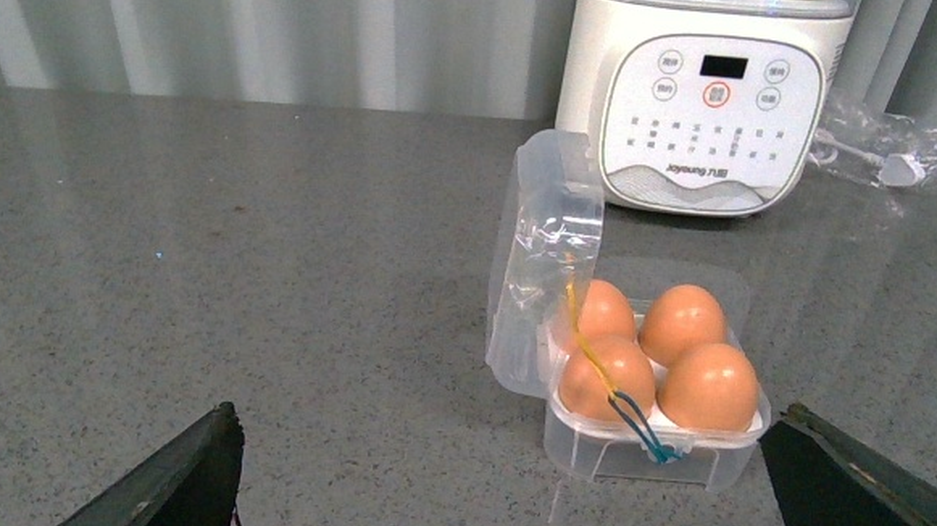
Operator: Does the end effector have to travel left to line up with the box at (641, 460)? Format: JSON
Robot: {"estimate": false}
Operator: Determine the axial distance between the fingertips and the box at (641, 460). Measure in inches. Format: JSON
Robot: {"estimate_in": 5.3}
